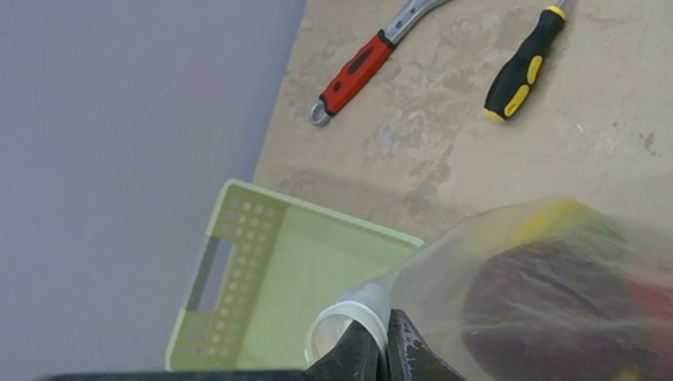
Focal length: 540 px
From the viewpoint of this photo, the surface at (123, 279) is 66 cm away.
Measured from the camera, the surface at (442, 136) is 50 cm away.
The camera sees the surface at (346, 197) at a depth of 57 cm.
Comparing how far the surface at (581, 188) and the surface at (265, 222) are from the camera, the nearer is the surface at (581, 188).
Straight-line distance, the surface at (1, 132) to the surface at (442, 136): 43 cm.
